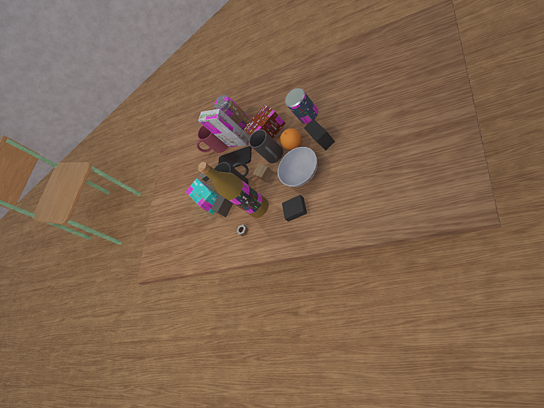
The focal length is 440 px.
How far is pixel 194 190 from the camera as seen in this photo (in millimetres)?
1575

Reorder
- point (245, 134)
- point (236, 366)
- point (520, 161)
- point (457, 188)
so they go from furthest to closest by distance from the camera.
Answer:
point (236, 366) > point (520, 161) > point (245, 134) > point (457, 188)

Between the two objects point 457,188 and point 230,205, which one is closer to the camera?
point 457,188

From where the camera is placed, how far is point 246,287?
7.782 ft

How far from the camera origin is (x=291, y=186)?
138.9cm

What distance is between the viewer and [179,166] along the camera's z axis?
5.891 ft

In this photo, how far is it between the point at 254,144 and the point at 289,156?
131 millimetres

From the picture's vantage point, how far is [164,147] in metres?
1.900

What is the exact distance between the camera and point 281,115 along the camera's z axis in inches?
62.93

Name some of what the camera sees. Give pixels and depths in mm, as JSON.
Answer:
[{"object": "box", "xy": [202, 195], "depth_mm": 1538}, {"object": "bowl", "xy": [298, 166], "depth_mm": 1452}, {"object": "cube", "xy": [263, 173], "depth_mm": 1471}]

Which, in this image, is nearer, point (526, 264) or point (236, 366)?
point (526, 264)

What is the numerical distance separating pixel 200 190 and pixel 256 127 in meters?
0.295

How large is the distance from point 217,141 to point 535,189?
1.313m

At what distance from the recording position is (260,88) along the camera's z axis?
1.722m

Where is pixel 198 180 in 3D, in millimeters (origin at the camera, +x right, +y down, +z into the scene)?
(-267, -85, 1584)

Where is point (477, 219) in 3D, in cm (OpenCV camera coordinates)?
(51.0, 4.0, 108.3)

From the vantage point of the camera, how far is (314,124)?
1.406 meters

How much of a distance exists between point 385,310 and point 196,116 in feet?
3.871
